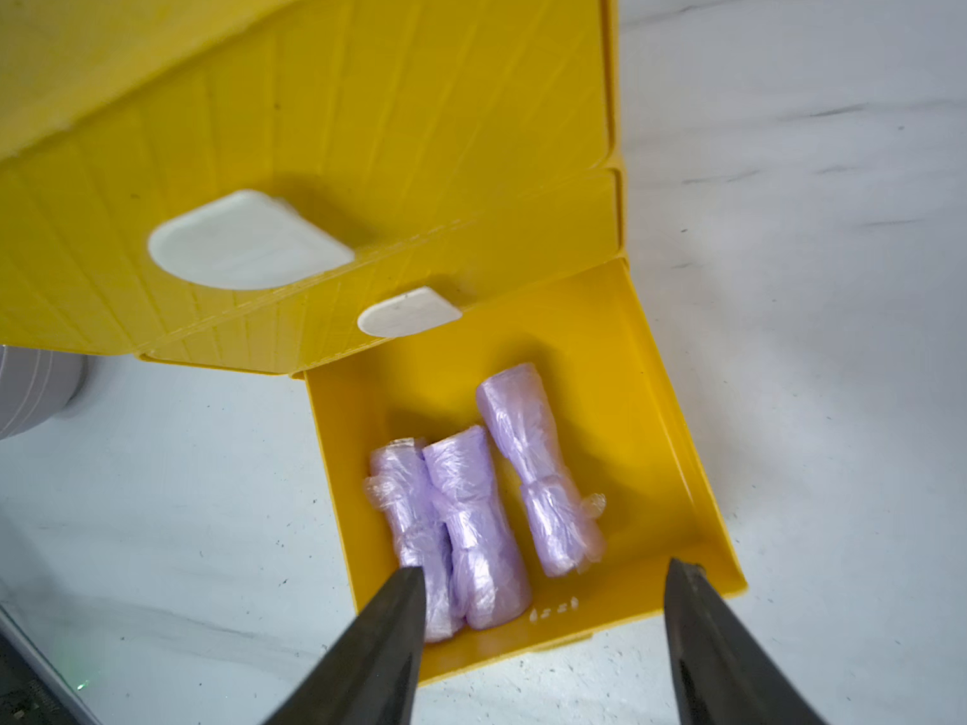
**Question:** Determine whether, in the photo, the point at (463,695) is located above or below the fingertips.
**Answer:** below

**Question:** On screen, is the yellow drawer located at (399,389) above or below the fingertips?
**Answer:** above

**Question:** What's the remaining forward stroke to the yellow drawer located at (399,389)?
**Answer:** approximately 184 mm

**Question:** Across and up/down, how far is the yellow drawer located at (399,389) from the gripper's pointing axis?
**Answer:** 101 mm to the left, 67 mm down

